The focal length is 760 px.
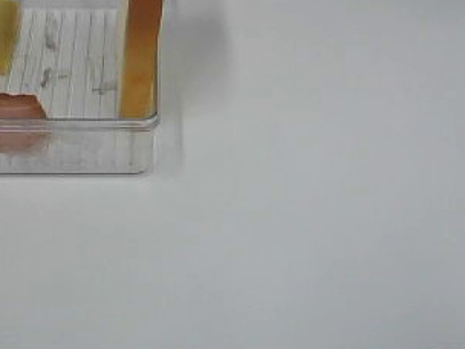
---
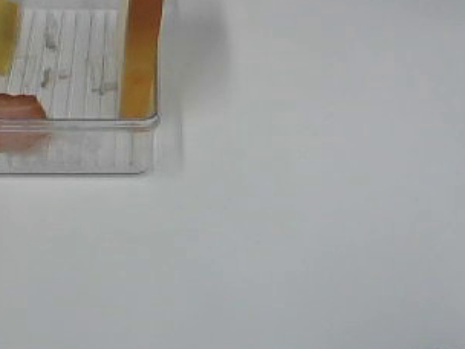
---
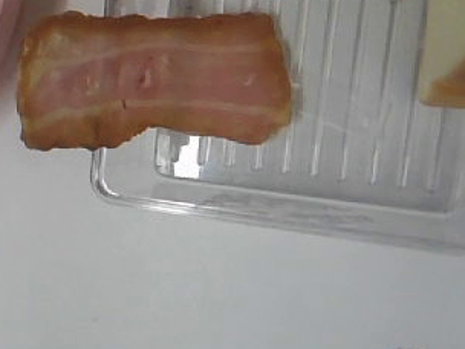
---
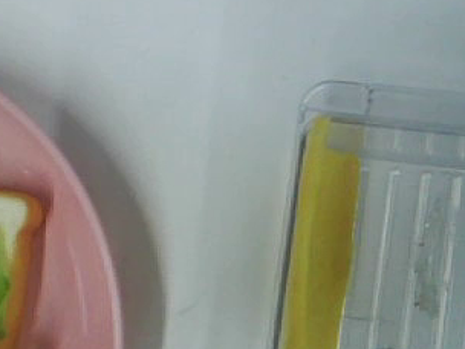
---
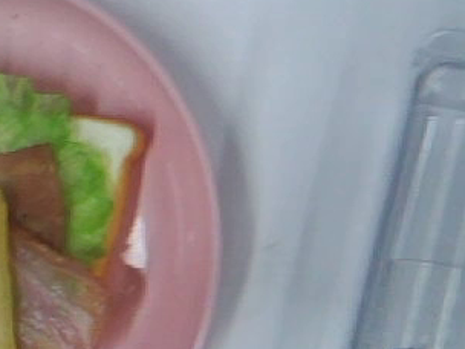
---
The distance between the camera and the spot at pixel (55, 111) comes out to 282 mm.
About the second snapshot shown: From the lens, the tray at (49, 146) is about 452 mm away.
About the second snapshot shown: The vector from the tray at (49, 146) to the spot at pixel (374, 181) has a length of 201 mm.
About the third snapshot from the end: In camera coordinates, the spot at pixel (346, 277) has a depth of 303 mm.
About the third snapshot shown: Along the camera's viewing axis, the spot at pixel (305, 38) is 303 mm out.
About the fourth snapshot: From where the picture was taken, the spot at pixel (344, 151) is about 285 mm away.
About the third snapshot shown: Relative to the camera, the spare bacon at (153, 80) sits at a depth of 289 mm.
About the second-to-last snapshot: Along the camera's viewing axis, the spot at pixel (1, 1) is 298 mm out.
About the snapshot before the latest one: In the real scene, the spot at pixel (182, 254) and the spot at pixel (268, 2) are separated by 101 mm, point to point.
